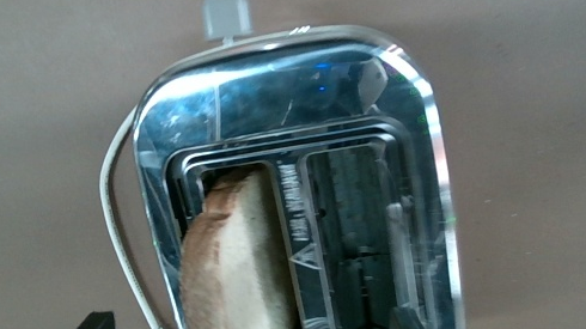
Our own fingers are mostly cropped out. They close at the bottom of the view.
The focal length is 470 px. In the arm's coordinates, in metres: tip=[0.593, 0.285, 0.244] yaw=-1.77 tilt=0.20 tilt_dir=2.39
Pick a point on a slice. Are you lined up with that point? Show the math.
Slice: at (237, 294)
Going straight down, the gripper lands at: (280, 227)
Gap right in the picture ≈ -0.016 m
Gap up in the picture ≈ -0.017 m
Picture right, in the arm's axes = (cos(yaw), sin(yaw)) = (cos(-1.77), sin(-1.77)) = (-0.198, -0.980)
Picture up, in the arm's axes = (-sin(yaw), cos(yaw)) = (0.980, -0.198)
Move = gap right * picture right + gap up * picture up = -0.016 * (-0.198, -0.980) + (-0.017) * (0.980, -0.198) = (-0.013, 0.019) m
Goal = tip + move = (0.593, 0.285) + (-0.013, 0.019) = (0.580, 0.304) m
Distance to move = sqrt((-0.013)^2 + 0.019^2) = 0.023 m
Lined up (within 0.02 m)? 0.023 >= 0.02, so no
